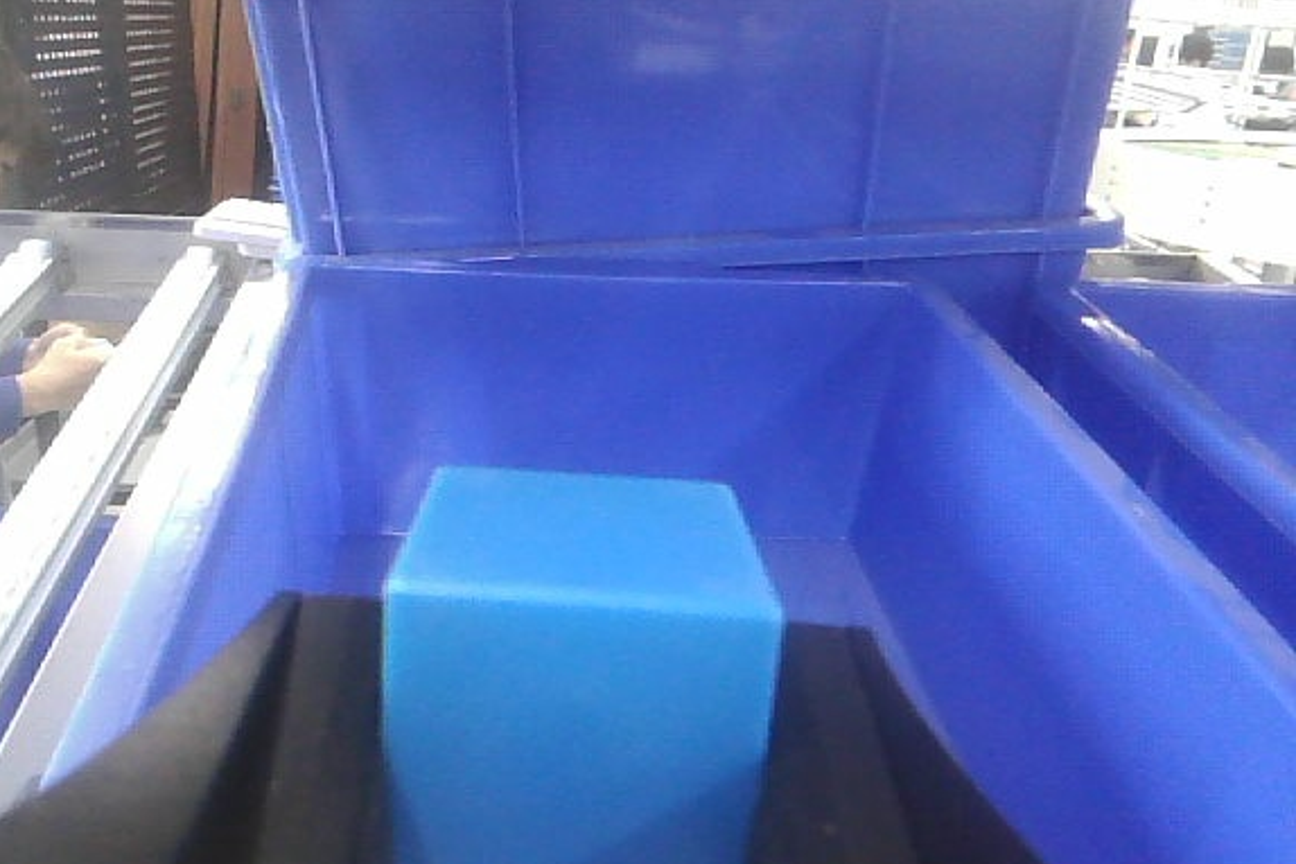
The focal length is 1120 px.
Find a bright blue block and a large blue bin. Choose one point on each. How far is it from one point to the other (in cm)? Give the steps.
Bright blue block: pixel (585, 623), depth ≈ 9.6 cm
Large blue bin: pixel (926, 501), depth ≈ 57.1 cm
Difference in the image plane ≈ 19.2 cm
Depth difference = 57.1 - 9.6 = 47.5 cm
Total distance = sqrt(difference in the image plane^2 + depth difference^2) = sqrt(19.2^2 + 47.5^2) = 51.2 cm
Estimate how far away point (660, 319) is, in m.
0.60
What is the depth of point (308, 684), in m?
0.10
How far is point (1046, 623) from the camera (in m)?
0.45
